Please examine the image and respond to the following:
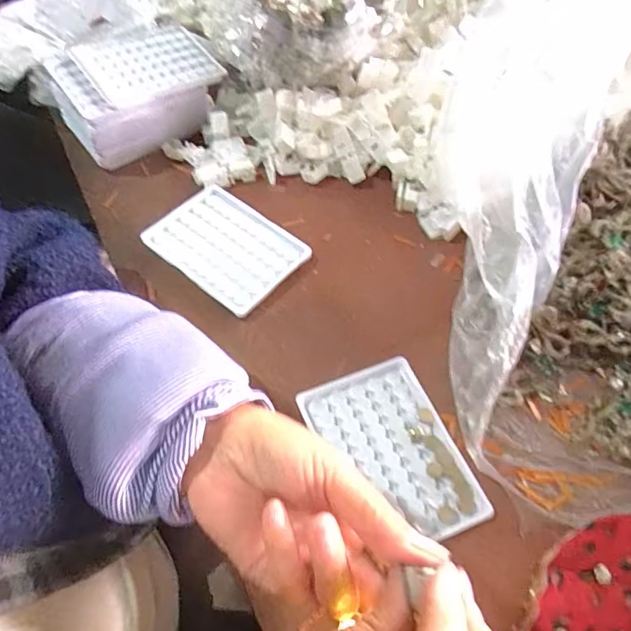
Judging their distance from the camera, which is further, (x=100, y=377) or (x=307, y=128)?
(x=307, y=128)

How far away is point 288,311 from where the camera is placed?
0.413 meters

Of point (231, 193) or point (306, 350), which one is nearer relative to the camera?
point (306, 350)

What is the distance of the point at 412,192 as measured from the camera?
0.478m

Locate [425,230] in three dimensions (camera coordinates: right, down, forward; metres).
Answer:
(0.108, -0.083, 0.466)

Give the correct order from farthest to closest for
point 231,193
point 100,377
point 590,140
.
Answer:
1. point 231,193
2. point 590,140
3. point 100,377

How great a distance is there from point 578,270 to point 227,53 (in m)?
0.450

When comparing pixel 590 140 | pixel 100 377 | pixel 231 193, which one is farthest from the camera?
pixel 231 193

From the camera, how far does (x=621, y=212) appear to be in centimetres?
42.4

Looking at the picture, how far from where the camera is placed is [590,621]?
0.917 feet

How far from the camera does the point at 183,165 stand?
502mm

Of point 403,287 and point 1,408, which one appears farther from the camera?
point 403,287

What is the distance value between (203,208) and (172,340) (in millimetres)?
218

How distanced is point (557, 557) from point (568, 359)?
0.522ft

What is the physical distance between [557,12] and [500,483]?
0.358 m

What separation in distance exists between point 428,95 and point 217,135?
0.741 ft

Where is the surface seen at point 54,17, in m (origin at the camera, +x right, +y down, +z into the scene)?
(-0.295, -0.337, 0.539)

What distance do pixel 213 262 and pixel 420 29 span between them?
0.386 m

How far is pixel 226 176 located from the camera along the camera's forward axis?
1.594 ft

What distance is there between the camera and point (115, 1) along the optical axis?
0.565 m

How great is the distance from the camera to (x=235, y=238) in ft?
1.447

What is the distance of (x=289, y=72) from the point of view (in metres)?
0.522

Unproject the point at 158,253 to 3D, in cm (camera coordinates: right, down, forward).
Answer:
(-14.3, -5.6, 42.8)
